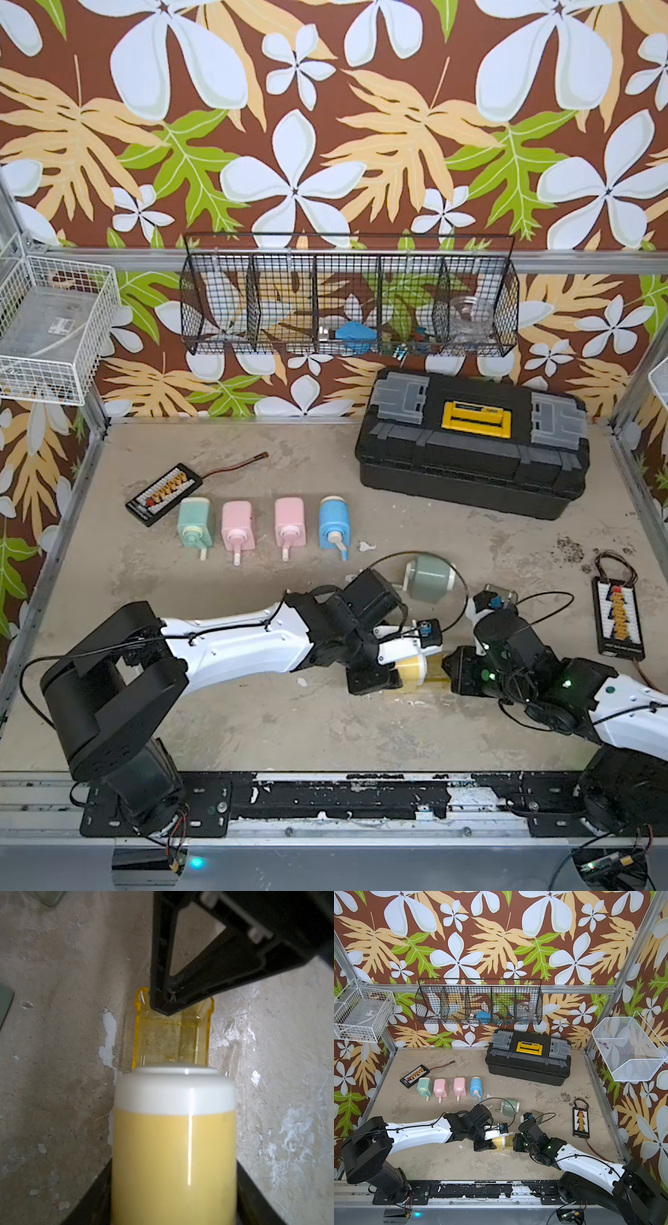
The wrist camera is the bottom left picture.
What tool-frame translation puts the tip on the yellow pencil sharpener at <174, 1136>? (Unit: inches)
0.0 inches left, 1.4 inches up and 0.7 inches back.

